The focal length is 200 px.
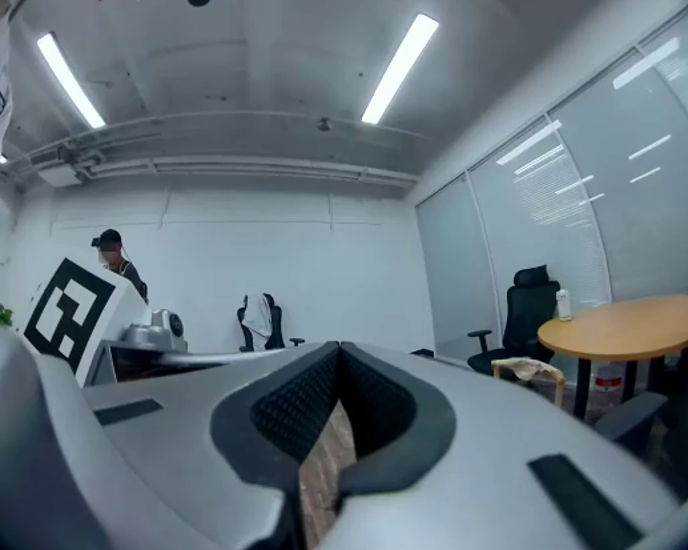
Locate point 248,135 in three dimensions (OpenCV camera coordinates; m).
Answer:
(-1.391, -1.952, 2.272)

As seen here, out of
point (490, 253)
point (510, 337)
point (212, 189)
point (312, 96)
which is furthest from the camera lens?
point (212, 189)

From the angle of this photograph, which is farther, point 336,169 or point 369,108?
point 336,169

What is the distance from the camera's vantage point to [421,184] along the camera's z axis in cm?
269.7

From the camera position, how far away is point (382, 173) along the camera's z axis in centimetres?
250.0

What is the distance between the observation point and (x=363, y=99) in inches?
81.99

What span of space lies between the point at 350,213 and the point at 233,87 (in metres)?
2.401

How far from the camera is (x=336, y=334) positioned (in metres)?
2.570

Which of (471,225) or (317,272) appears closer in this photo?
(471,225)

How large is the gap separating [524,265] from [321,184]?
2.745 meters

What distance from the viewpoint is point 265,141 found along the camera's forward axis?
2.396m

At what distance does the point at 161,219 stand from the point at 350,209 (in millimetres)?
2713

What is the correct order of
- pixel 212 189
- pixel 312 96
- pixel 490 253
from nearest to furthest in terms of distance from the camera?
1. pixel 490 253
2. pixel 312 96
3. pixel 212 189

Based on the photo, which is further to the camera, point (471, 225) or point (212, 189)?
point (212, 189)

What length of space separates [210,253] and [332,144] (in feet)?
7.553

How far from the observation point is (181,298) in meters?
2.079

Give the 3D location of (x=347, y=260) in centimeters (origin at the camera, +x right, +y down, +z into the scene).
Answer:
(5.5, -19.9, 274.2)

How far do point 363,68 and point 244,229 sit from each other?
8.329ft

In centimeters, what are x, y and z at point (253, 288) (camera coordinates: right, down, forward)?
(-111.2, 18.3, 237.0)

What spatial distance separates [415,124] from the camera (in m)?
2.380

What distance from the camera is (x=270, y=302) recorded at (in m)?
2.230

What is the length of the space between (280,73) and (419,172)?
2.371m

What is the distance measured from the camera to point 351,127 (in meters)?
2.354
